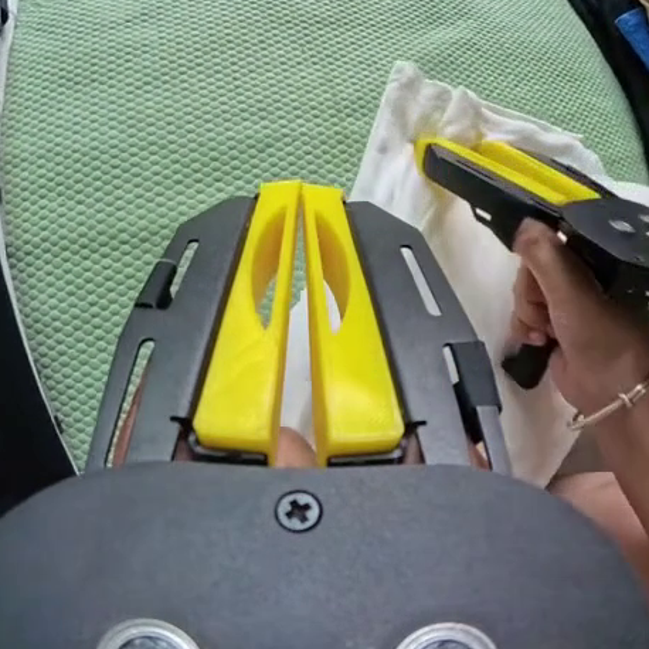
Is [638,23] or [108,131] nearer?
[108,131]

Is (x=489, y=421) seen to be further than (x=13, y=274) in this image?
No

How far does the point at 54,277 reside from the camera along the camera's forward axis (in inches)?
8.46

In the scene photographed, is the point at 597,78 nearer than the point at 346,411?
No

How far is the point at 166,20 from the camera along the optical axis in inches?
9.03

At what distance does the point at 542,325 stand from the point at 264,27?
288 mm

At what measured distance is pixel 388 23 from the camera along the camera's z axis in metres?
0.274

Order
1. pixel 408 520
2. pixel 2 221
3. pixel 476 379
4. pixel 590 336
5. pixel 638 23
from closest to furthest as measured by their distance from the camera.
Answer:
pixel 408 520
pixel 476 379
pixel 590 336
pixel 2 221
pixel 638 23

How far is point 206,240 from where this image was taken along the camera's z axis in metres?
0.095

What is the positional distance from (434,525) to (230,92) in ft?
0.910

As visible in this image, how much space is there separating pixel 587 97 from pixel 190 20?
1.292 ft

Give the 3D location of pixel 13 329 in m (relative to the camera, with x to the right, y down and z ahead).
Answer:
(-0.161, 0.013, 0.173)

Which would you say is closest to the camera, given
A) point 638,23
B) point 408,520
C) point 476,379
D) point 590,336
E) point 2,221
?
point 408,520

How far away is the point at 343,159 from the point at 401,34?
0.148 metres

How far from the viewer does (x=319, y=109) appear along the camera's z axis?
0.255 meters

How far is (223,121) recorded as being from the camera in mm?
239

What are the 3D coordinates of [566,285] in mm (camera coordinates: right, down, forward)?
(103, -11, 153)

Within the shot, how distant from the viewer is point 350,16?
26.5cm

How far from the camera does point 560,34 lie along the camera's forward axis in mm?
313

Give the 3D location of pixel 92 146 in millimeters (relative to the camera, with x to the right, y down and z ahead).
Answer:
(-155, -109, 216)

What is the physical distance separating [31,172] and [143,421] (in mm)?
241

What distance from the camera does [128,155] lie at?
223 mm

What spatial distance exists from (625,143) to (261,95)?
37.3cm
